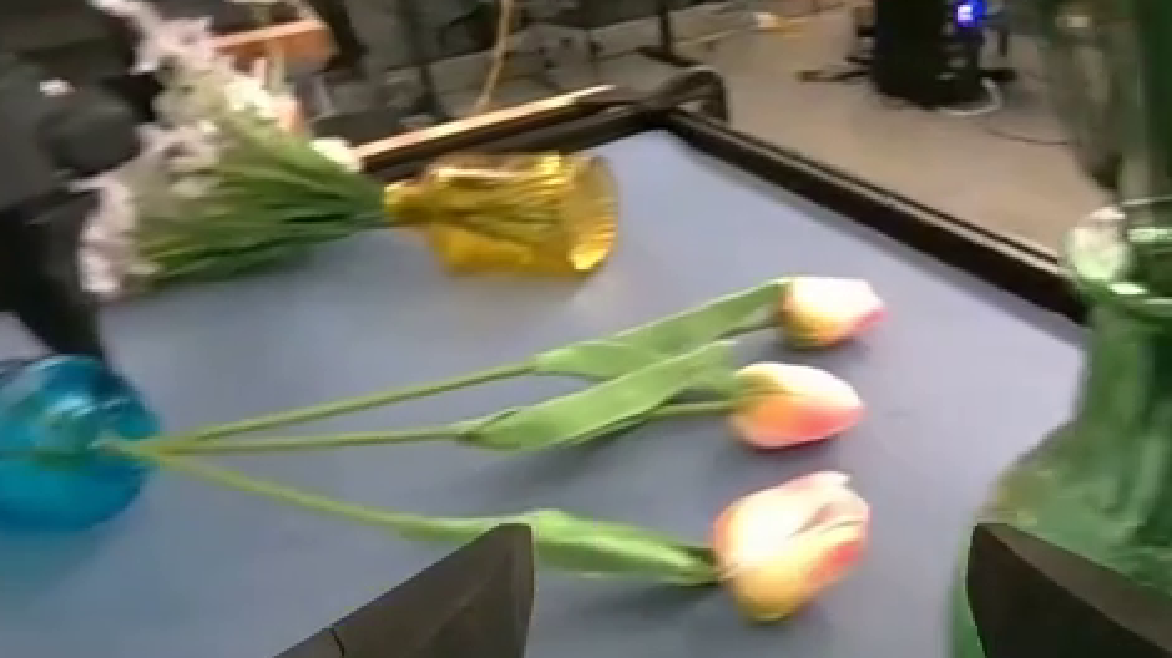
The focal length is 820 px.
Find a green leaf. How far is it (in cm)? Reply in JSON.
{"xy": [612, 407], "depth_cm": 31.1}
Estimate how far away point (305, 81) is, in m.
1.432
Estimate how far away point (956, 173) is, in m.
2.624
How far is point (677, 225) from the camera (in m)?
0.505
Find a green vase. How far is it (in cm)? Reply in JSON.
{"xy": [1155, 487], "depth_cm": 13.9}
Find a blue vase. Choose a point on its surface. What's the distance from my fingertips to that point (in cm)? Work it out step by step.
Where the fingertips would meet: pixel (773, 568), depth ≈ 10.9 cm
Blue vase: pixel (8, 422), depth ≈ 27.3 cm
Forward = object depth − fingertip depth = 27.3 − 10.9 = 16.4 cm
Right of the fingertips ≈ -24.3 cm
Down from the fingertips ≈ -2.1 cm
Total distance = √(forward² + right² + down²) = √(16.4² + (-24.3)² + (-2.1)²) = 29.4 cm
